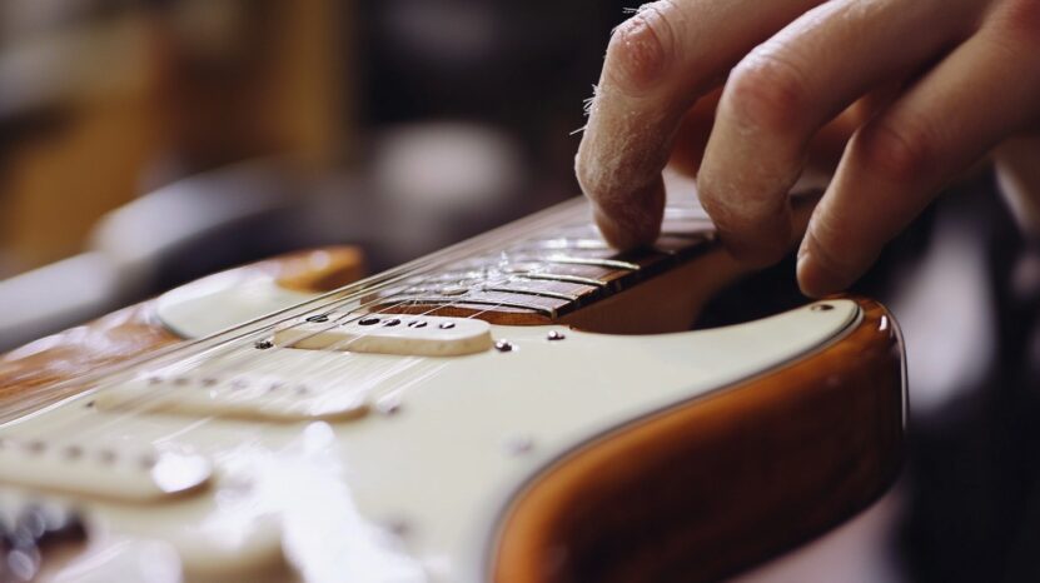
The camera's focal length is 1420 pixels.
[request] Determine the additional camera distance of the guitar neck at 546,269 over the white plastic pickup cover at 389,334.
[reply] Roughly 7.2cm
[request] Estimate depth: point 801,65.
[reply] Roughly 40.3cm
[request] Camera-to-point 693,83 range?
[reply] Roughly 43.3cm
